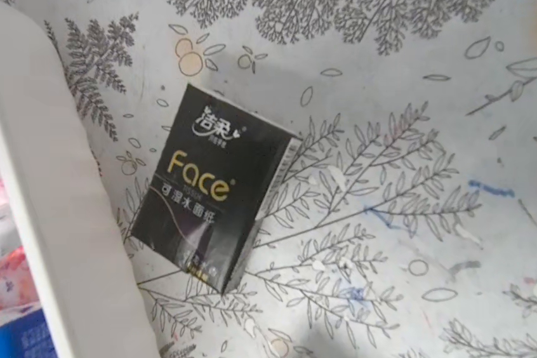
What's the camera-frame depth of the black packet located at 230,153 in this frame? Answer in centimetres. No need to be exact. 15 centimetres
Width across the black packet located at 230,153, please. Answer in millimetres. 44 millimetres
